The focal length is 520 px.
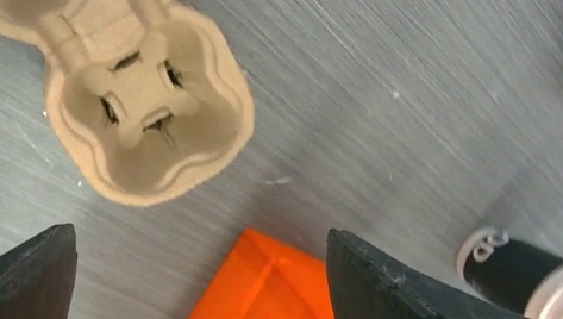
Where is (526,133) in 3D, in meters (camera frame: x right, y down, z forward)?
(0.235, -0.024, 0.537)

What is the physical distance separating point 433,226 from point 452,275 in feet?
0.24

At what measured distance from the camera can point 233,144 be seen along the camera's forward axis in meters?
0.30

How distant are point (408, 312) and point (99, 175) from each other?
0.735 ft

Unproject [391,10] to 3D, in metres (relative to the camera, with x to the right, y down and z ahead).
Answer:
(0.083, -0.116, 0.420)

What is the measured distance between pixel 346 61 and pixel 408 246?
20.4 cm

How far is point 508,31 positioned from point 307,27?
0.20 metres

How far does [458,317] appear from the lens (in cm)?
8.7

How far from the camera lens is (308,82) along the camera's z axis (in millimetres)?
408

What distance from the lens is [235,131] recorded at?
0.30 meters

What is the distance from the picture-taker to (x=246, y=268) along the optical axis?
40.2cm

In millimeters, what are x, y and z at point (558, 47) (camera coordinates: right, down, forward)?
(253, -103, 517)

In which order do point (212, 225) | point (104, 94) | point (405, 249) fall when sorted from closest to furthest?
point (104, 94) → point (212, 225) → point (405, 249)

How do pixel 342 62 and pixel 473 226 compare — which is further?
pixel 473 226

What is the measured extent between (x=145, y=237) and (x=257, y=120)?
4.91 inches

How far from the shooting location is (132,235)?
0.38 metres

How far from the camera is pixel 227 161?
0.993ft

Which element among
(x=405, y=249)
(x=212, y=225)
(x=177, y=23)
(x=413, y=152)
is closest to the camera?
(x=177, y=23)

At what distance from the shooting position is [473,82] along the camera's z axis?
484mm

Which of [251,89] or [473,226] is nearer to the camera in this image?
[251,89]

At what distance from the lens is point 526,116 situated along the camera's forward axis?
0.53 metres

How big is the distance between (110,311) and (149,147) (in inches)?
6.35

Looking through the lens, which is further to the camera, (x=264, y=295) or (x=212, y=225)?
(x=212, y=225)
